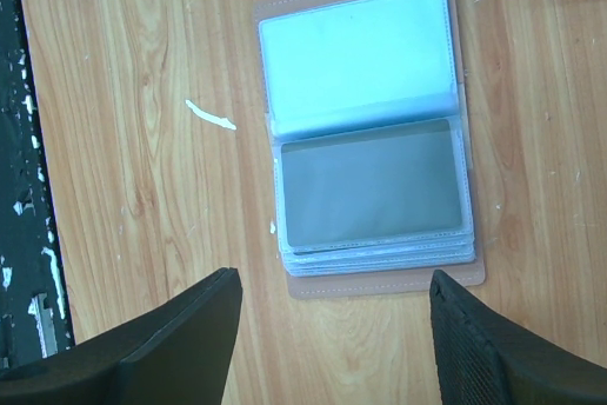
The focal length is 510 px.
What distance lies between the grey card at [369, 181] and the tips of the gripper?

approximately 10.6 cm

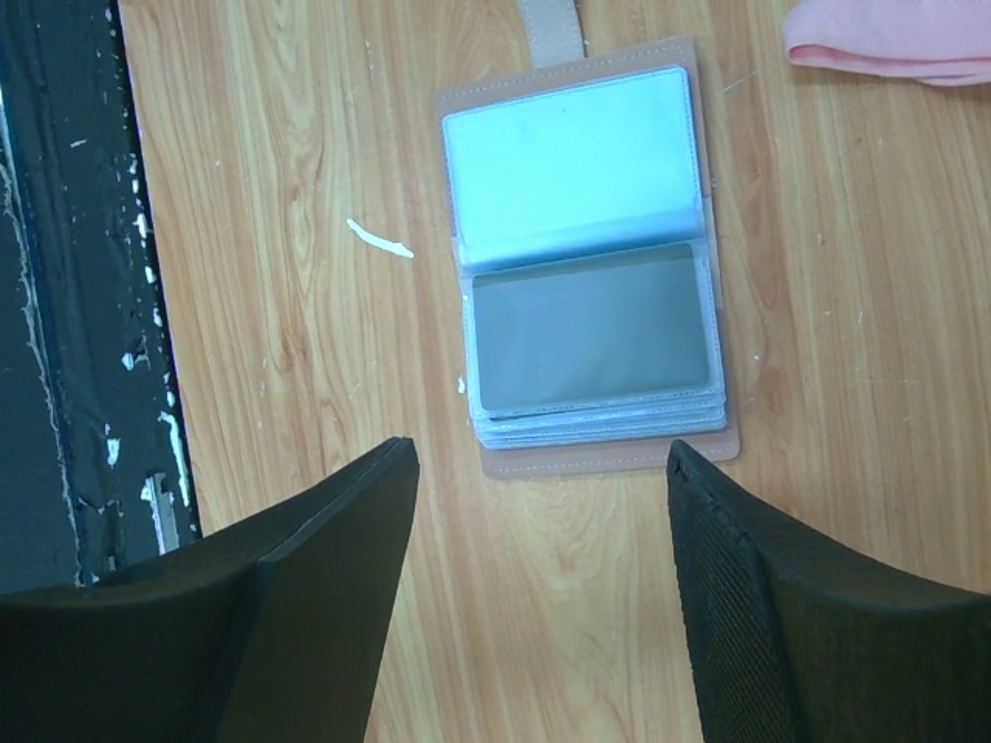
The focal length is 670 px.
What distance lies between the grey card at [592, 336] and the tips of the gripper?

approximately 10.5 cm

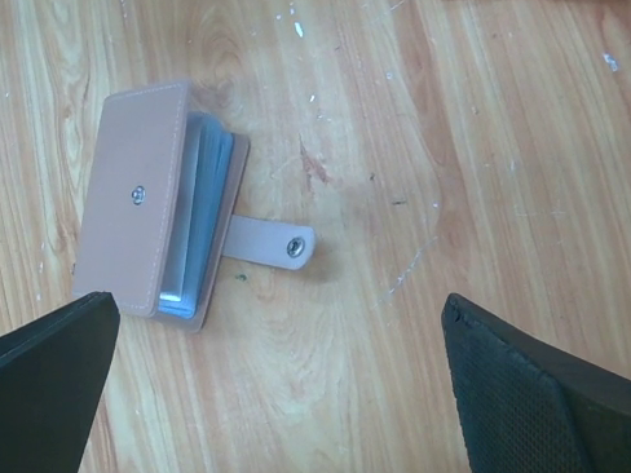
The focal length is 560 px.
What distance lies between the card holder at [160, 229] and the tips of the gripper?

approximately 10.6 cm

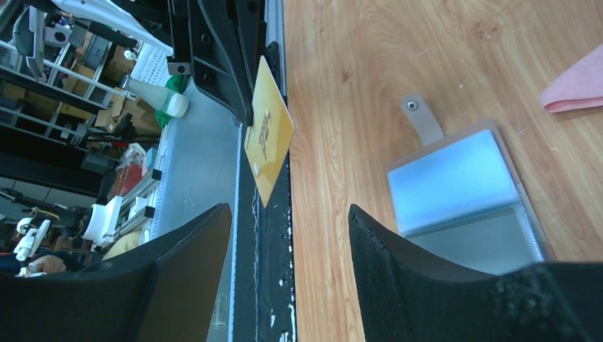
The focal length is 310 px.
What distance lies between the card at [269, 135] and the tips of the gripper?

approximately 5.0 cm

